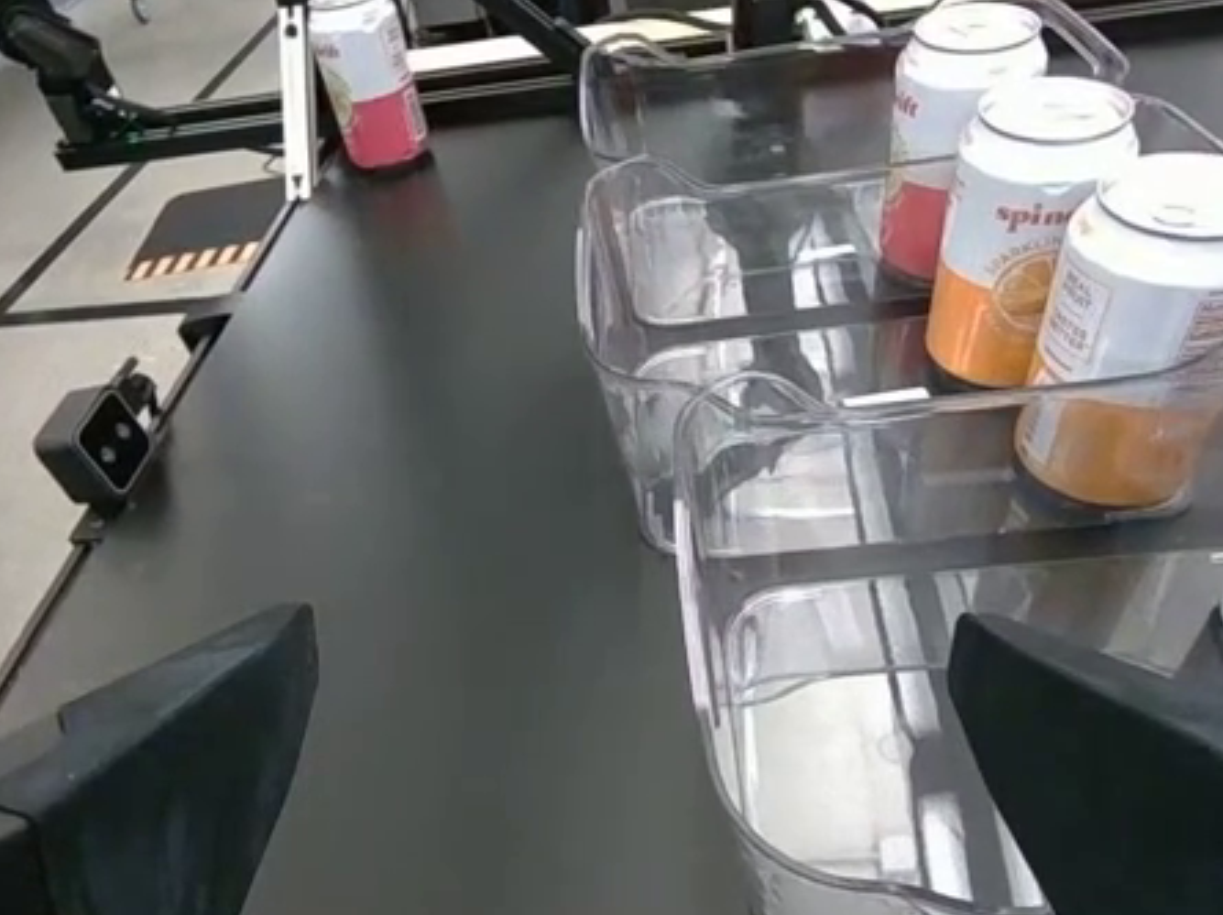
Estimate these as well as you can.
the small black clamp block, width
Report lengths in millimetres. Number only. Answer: 53
